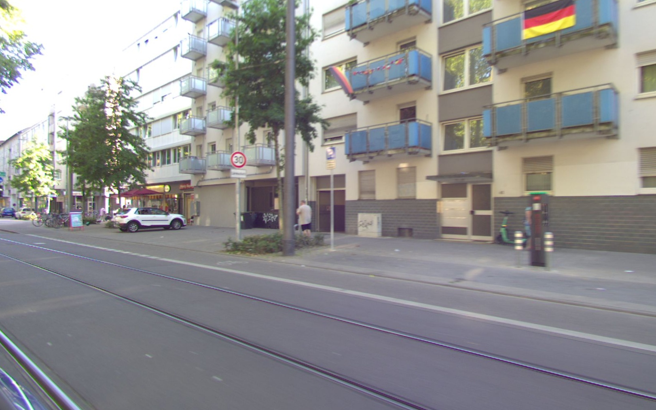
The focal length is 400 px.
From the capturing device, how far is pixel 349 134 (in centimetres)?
1809

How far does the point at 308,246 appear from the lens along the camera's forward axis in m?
15.2

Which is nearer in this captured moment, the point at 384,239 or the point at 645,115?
the point at 645,115

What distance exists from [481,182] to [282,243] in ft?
25.7

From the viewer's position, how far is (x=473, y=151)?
15274 millimetres

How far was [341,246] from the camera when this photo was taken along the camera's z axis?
50.0ft

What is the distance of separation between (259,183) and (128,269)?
17.1 meters

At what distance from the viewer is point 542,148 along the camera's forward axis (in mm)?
13417

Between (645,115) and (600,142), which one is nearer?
(645,115)

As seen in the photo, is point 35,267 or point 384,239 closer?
point 35,267

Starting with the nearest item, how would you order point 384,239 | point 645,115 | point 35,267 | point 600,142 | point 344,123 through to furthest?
point 35,267, point 645,115, point 600,142, point 384,239, point 344,123

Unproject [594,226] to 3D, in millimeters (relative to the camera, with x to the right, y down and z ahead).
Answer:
(8375, 649, 12356)

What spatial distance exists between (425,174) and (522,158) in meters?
3.89

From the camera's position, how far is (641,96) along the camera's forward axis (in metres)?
11.6

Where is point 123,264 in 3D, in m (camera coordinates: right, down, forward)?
(-5.63, 1.58, 11.40)

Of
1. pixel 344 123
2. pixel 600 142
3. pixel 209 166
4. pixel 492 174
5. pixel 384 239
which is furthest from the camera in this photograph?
pixel 209 166

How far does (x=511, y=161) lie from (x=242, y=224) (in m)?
16.1

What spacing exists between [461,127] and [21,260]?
1631cm

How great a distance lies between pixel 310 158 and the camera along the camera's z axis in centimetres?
2159

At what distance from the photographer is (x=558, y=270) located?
9211 mm

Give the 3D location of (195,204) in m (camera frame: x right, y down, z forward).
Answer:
(-9.67, -0.06, 30.13)

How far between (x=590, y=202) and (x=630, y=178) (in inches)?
48.7

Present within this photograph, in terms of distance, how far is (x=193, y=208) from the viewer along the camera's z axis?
30.2m
